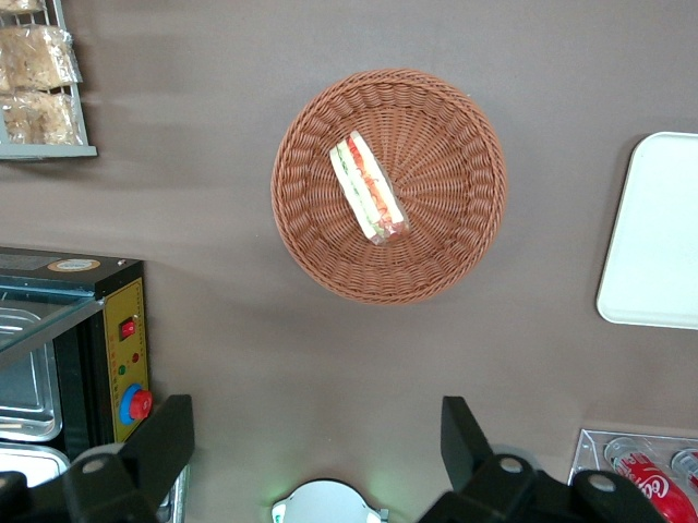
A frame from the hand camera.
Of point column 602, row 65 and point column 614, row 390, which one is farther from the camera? Point column 614, row 390
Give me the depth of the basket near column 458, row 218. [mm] ~572mm
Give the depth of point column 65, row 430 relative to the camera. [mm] ~575mm
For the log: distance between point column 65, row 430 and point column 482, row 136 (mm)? ~669mm
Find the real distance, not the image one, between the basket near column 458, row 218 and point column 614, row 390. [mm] ~373mm
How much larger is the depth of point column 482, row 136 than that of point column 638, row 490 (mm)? ~407mm
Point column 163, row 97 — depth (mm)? ~565mm
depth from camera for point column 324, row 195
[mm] ~579mm
